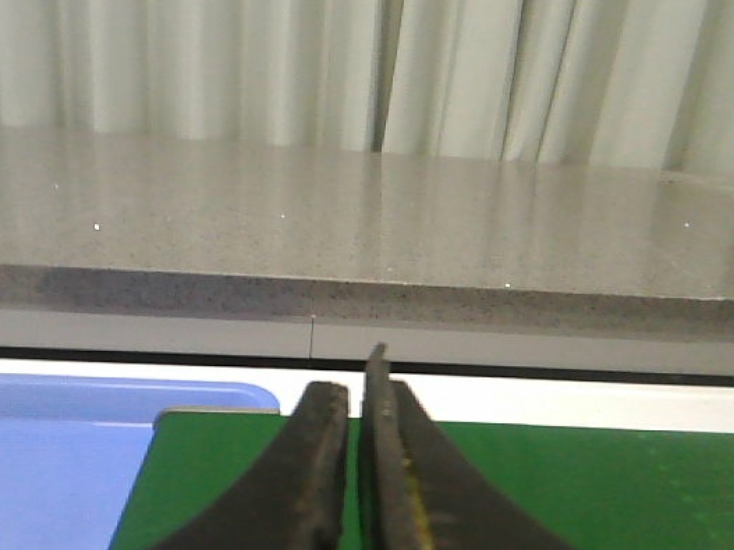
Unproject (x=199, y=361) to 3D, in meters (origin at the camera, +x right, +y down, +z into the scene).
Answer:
(-0.158, 0.081, 0.645)

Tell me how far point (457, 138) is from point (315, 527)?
1180mm

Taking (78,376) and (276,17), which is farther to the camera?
(276,17)

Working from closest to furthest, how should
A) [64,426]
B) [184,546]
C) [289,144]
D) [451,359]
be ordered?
[184,546], [64,426], [451,359], [289,144]

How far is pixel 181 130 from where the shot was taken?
1185 mm

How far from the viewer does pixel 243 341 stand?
0.640 meters

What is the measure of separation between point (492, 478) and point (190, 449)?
7.11 inches

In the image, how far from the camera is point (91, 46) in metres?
1.118

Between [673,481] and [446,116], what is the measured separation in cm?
87.8

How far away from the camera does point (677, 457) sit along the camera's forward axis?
1.445 feet

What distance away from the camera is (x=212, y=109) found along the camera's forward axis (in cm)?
118.0

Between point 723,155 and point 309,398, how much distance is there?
1.349 m

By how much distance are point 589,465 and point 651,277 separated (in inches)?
12.36

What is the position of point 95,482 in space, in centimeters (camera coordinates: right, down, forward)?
(-18.7, 14.3, 47.3)

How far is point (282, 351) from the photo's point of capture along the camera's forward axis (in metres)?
0.647

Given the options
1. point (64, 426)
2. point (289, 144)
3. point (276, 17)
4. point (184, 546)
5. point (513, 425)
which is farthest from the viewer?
point (289, 144)

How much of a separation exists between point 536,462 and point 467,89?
87.2cm

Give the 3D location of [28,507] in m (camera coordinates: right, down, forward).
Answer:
(-0.220, 0.151, 0.447)

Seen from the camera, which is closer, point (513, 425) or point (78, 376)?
point (513, 425)

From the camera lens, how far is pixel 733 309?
645 millimetres

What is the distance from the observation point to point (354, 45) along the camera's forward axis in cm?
114.4

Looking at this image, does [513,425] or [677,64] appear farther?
[677,64]

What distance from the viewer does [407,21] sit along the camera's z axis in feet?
3.682
